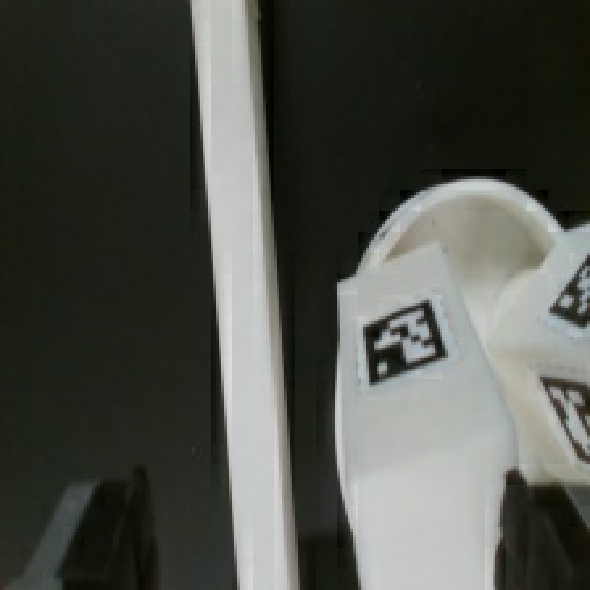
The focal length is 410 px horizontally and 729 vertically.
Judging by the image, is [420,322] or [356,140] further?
[356,140]

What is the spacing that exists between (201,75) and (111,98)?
61 mm

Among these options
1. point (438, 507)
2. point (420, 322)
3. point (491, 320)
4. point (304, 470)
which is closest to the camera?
point (438, 507)

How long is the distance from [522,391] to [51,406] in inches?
8.16

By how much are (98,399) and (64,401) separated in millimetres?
18

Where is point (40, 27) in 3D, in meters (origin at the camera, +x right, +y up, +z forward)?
(-0.120, 0.068, 0.193)

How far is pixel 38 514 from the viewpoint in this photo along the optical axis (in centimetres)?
20.8

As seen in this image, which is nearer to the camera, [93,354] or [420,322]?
[420,322]

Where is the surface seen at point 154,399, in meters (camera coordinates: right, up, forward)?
(-0.069, -0.029, 0.199)

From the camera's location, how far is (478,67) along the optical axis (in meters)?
0.177

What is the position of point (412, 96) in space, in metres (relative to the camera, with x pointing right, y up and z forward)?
(0.049, 0.047, 0.180)

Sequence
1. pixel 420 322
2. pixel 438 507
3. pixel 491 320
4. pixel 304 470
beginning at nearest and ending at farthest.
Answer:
pixel 438 507, pixel 420 322, pixel 491 320, pixel 304 470

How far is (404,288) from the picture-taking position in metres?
0.130

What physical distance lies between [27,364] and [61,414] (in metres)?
0.022

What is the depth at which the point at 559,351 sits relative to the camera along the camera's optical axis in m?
0.116

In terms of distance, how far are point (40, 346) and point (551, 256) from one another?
22.1 cm

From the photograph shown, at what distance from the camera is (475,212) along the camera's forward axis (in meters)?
0.160

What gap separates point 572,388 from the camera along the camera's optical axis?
0.117 m

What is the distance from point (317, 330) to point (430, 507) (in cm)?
10.6

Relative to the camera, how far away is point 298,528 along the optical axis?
19.7 cm

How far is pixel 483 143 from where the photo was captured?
0.178 meters

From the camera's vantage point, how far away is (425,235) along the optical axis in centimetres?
16.5

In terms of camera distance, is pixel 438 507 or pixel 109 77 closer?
pixel 438 507
